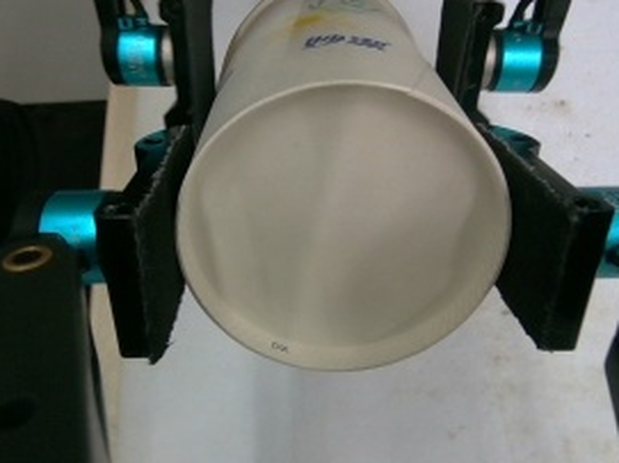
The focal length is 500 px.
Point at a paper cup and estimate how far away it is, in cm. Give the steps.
Pixel: (343, 213)
Edge pixels: (187, 280), (452, 102)
Apparent span = √((452 − 187)² + (280 − 102)²) = 319 px
Actual span ≈ 5.2 cm
Distance from the camera = focal length × actual span ÷ apparent span = 500 × 5.2 ÷ 319 = 8.2 cm
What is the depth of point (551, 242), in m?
0.076
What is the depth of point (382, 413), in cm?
18.3
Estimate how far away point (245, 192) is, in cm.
7.8
